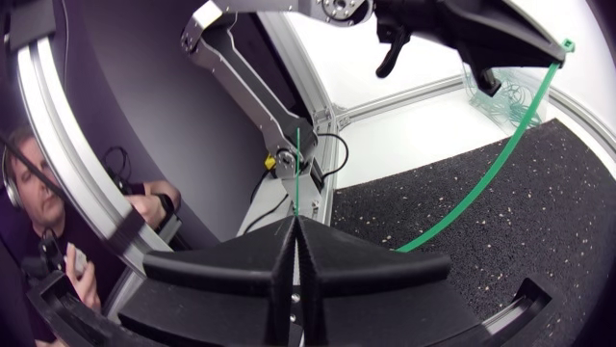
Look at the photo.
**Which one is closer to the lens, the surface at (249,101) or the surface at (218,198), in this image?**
The surface at (249,101).

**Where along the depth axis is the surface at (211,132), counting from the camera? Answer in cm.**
151.2 centimeters.

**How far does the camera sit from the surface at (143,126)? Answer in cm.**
102.2 centimeters.

